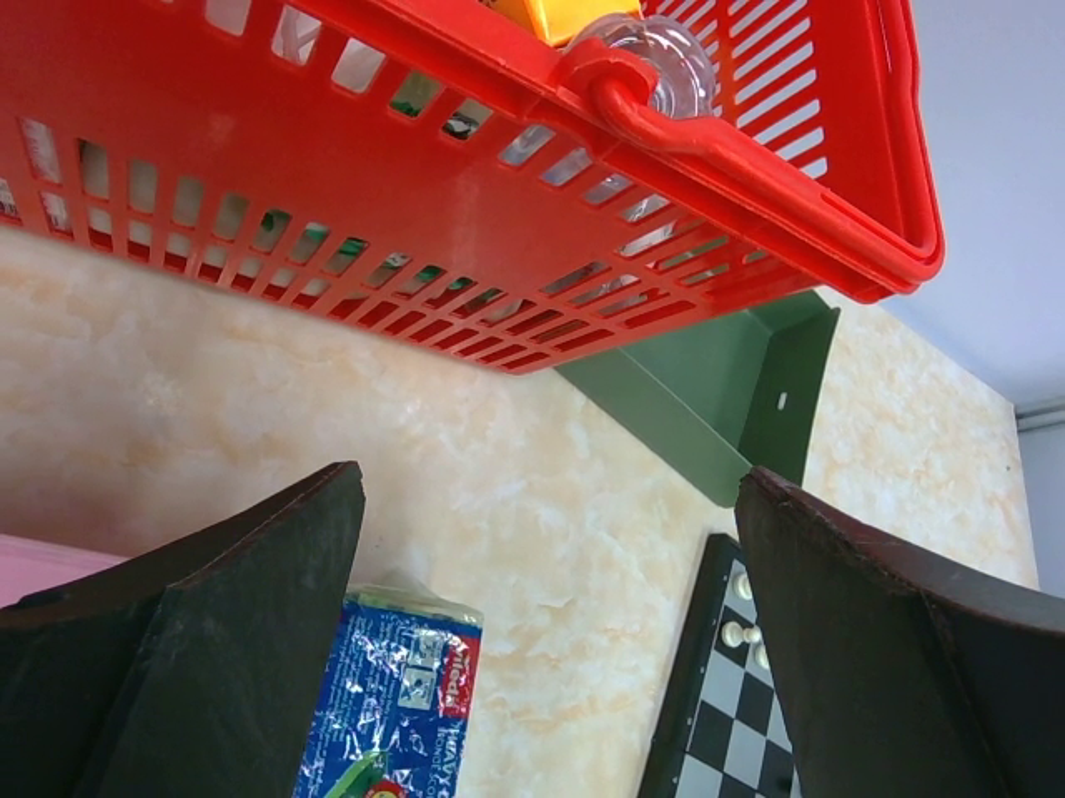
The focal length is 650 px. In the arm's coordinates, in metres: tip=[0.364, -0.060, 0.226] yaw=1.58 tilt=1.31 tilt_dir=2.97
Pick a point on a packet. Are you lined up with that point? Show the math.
Packet: at (393, 707)
Spot straight below the gripper: (305, 574)
Offset right in the picture ~ 0.022 m
Offset up in the picture ~ -0.054 m
Picture right, in the arm's axes = (cos(yaw), sin(yaw)) = (cos(1.58), sin(1.58)) = (-0.009, 1.000)
Picture up, in the arm's axes = (-sin(yaw), cos(yaw)) = (-1.000, -0.009)
Move = offset right * picture right + offset up * picture up = 0.022 * (-0.009, 1.000) + (-0.054) * (-1.000, -0.009) = (0.054, 0.022) m
New position = tip + move = (0.364, -0.060) + (0.054, 0.022) = (0.418, -0.038) m
Distance to move = sqrt(0.054**2 + 0.022**2) = 0.058 m
Lined up (within 0.02 m)? 0.058 >= 0.02, so no
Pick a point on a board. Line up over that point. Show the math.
Board: at (733, 732)
Spot straight below the gripper: (305, 574)
Offset right in the picture ~ 0.272 m
Offset up in the picture ~ -0.080 m
Picture right, in the arm's axes = (cos(yaw), sin(yaw)) = (cos(1.58), sin(1.58)) = (-0.009, 1.000)
Picture up, in the arm's axes = (-sin(yaw), cos(yaw)) = (-1.000, -0.009)
Move = offset right * picture right + offset up * picture up = 0.272 * (-0.009, 1.000) + (-0.080) * (-1.000, -0.009) = (0.078, 0.273) m
New position = tip + move = (0.364, -0.060) + (0.078, 0.273) = (0.442, 0.213) m
Distance to move = sqrt(0.078**2 + 0.273**2) = 0.284 m
Lined up to begin with (within 0.02 m)? 0.284 >= 0.02, so no
